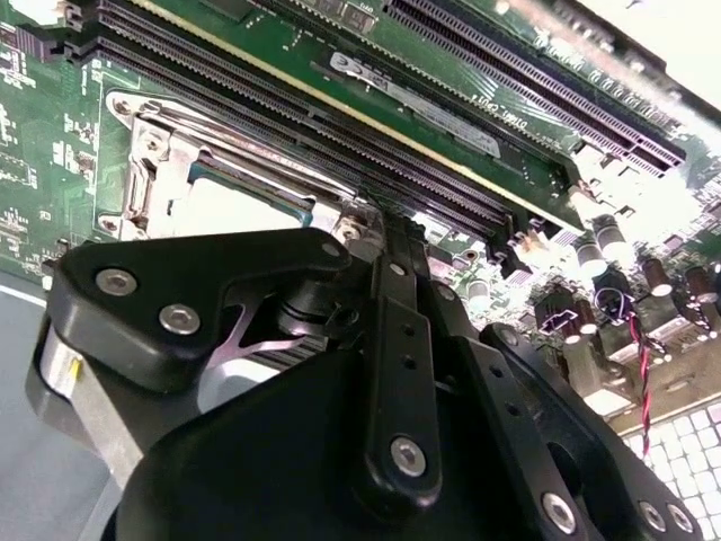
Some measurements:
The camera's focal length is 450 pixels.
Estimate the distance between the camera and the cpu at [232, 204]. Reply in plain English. I'd say 0.151 meters.
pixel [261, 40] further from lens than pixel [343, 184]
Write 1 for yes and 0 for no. 0
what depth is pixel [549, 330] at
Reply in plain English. Around 0.172 meters.
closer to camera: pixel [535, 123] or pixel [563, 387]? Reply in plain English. Looks like pixel [563, 387].
